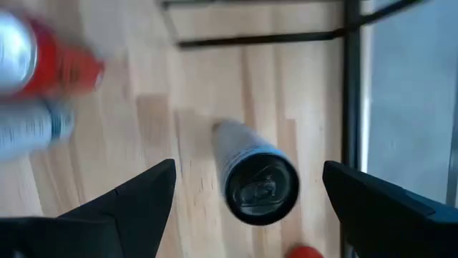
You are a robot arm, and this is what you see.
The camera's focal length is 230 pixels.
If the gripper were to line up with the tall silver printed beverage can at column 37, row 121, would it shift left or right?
My answer: left.
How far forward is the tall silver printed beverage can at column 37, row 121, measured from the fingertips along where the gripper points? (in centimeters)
About 10.4cm, forward only.
